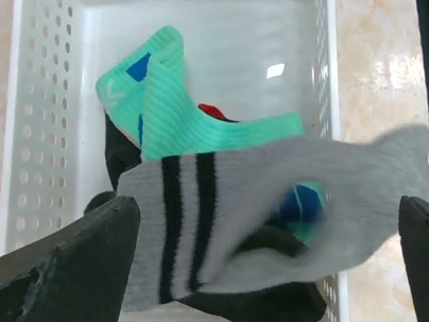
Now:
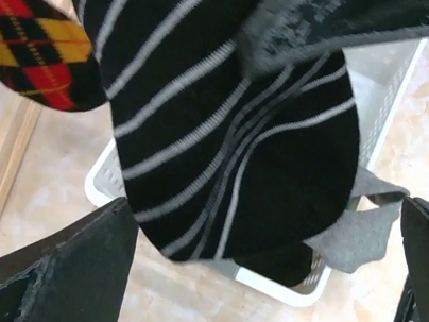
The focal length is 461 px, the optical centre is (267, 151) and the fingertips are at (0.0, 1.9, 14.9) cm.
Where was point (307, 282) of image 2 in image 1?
out of view
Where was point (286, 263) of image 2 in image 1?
[288, 296]
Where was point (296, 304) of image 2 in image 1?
out of view
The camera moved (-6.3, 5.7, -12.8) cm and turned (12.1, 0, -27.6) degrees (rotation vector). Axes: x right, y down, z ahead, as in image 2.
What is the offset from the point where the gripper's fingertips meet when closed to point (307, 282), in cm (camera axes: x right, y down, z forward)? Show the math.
Match in image 1: out of view, so can't triangulate
Depth by eye: about 38.2 cm
Right of the camera = (x - centre x) * depth / focal length = (307 - 267) * 38.2 / 461 = 3.3 cm
Down from the camera = (y - centre y) * depth / focal length = (282 - 151) * 38.2 / 461 = 10.9 cm
From the fingertips = (right, down, depth) - fingertips = (3.3, 10.9, 38.2) - (0.0, 1.9, 14.9) = (3.3, 9.0, 23.3) cm
Between the fingers? no
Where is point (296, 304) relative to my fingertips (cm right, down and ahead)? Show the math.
Match in image 1: out of view, so can't triangulate
Depth by eye: about 34.8 cm
Right of the camera = (x - centre x) * depth / focal length = (296 - 267) * 34.8 / 461 = 2.2 cm
Down from the camera = (y - centre y) * depth / focal length = (304 - 151) * 34.8 / 461 = 11.5 cm
From the fingertips = (right, down, depth) - fingertips = (2.2, 11.5, 34.8) - (0.0, 1.9, 14.9) = (2.2, 9.6, 19.9) cm
Between the fingers? no
